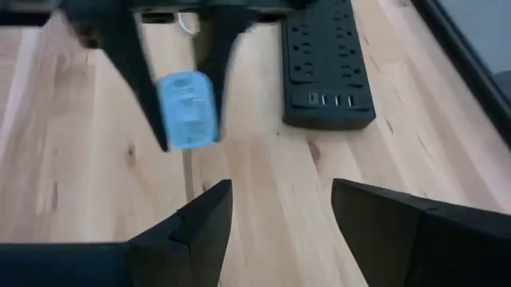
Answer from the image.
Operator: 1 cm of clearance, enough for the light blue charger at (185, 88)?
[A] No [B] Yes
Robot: A
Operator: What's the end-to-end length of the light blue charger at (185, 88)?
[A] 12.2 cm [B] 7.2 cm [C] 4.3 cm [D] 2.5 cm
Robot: C
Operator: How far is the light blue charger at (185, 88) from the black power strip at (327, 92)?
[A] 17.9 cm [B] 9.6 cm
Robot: A
